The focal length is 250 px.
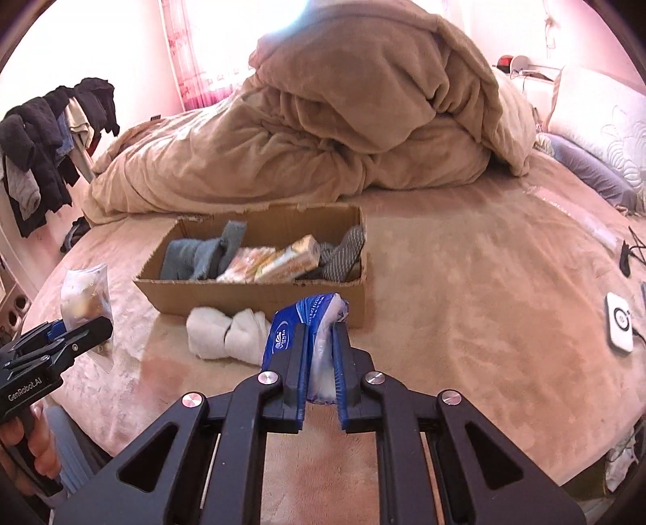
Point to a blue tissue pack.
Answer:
[281,336]

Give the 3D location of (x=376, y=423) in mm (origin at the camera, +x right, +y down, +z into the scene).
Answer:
(17, 47, 62)

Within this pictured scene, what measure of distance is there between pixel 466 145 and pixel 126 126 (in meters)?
2.65

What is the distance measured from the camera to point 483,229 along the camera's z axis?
324 millimetres

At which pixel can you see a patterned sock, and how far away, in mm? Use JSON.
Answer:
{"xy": [343, 250], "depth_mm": 232}

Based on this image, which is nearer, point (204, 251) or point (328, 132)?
point (204, 251)

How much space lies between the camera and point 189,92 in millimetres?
2114

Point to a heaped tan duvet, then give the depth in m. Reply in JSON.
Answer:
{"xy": [323, 133], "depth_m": 0.368}

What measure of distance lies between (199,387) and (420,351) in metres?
0.21

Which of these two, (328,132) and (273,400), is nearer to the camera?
(273,400)

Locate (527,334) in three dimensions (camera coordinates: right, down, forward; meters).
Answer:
(0.218, 0.072, 0.185)

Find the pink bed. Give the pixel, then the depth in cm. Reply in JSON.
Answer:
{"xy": [485, 262], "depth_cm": 27.1}

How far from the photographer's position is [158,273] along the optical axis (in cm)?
26.8

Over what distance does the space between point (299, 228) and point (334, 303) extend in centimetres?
19.2

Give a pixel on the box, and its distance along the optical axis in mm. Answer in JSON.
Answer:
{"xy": [259, 295], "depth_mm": 208}

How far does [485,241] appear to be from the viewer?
0.990ft

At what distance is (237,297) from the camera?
21.3cm

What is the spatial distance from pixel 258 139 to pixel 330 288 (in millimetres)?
330

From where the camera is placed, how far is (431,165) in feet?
1.32

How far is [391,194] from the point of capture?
0.43m

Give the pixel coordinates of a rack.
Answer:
(49,133)

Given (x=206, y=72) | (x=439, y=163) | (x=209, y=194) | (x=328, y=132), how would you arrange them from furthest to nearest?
(x=206, y=72) > (x=209, y=194) > (x=439, y=163) > (x=328, y=132)

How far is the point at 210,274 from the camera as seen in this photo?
0.27 m
